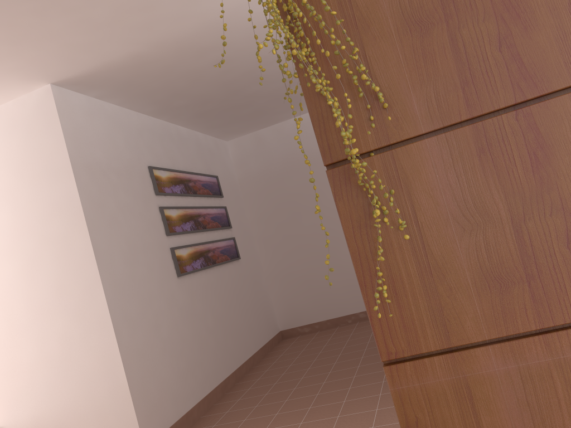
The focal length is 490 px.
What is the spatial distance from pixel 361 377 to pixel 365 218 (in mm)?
2915

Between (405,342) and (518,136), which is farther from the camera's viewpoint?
(405,342)

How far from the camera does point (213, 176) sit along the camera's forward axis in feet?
17.4

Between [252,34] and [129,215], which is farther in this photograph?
[129,215]

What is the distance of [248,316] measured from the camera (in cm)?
518

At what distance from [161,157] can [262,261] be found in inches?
83.6

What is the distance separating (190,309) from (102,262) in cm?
108

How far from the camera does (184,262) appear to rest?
4203 millimetres

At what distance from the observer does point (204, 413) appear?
3.80m

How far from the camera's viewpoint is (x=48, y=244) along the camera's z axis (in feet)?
10.6

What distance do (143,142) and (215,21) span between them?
1471 millimetres

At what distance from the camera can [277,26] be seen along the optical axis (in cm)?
93

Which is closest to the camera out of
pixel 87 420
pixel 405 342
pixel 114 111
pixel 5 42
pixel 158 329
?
pixel 405 342

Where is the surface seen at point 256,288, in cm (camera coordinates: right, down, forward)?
(-33, 85, 562)

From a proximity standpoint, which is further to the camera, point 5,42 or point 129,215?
point 129,215

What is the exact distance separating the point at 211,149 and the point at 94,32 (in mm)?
2811

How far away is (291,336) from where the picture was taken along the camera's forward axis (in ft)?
19.4

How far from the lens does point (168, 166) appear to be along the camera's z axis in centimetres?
443

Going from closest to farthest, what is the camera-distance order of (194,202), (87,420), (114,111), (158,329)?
(87,420) → (158,329) → (114,111) → (194,202)

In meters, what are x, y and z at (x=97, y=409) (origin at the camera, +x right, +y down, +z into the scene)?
(-1.19, 1.24, 3.15)

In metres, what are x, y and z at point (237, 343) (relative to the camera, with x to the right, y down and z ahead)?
(-0.46, 1.24, 4.74)

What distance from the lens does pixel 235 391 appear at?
4187 mm

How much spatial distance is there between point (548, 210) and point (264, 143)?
17.1 feet
